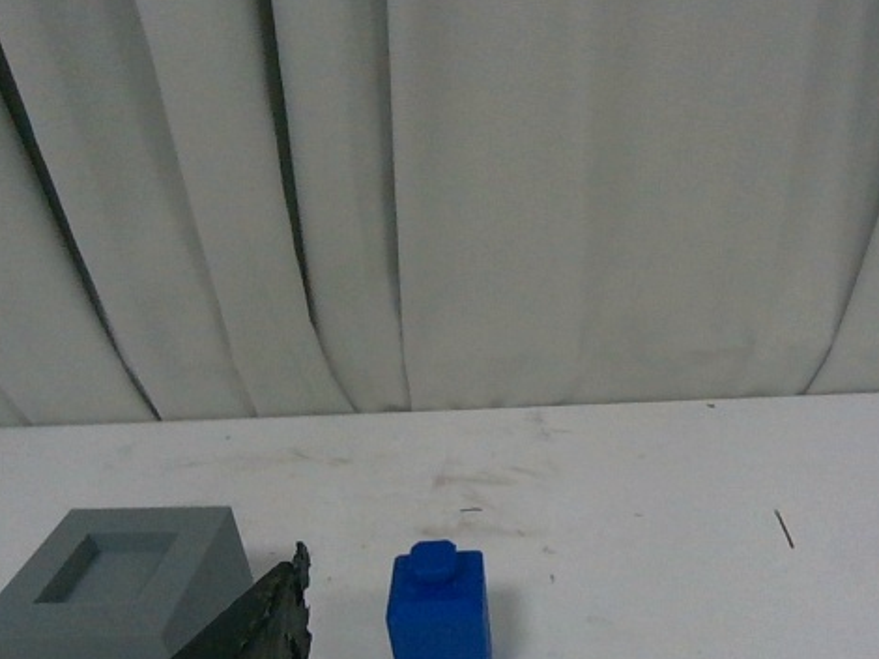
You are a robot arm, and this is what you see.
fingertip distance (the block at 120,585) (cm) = 34
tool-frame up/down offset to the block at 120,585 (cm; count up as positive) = -19
